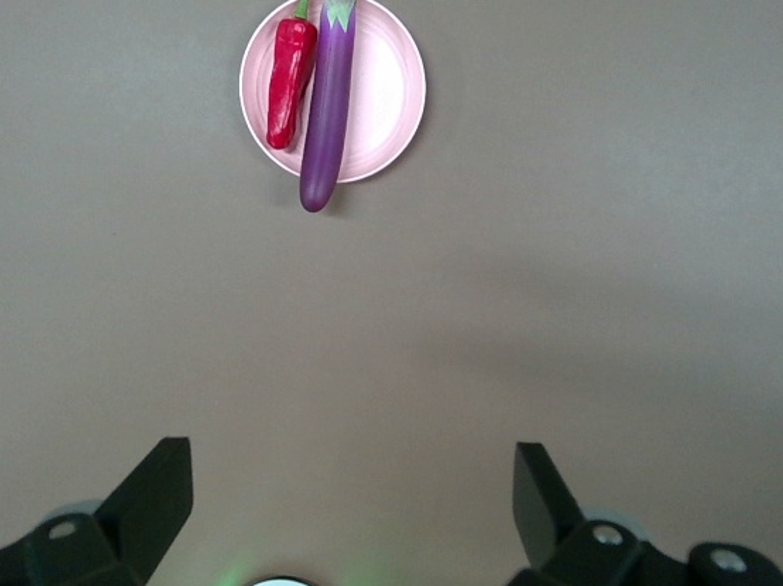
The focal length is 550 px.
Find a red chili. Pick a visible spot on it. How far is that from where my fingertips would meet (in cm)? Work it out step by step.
Where the fingertips would meet: pixel (353, 473), depth ≈ 16.4 cm
Red chili: pixel (296, 34), depth ≈ 54.9 cm
Forward = object depth - fingertip depth = 54.9 - 16.4 = 38.5 cm
Right of the fingertips ≈ -8.2 cm
Down from the fingertips ≈ -29.5 cm
Total distance = sqrt(forward^2 + right^2 + down^2) = sqrt(38.5^2 + (-8.2)^2 + (-29.5)^2) = 49.2 cm
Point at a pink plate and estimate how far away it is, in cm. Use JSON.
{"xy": [388, 70], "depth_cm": 59.6}
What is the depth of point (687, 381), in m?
0.665
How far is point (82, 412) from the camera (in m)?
0.674
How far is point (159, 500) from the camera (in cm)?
12.9
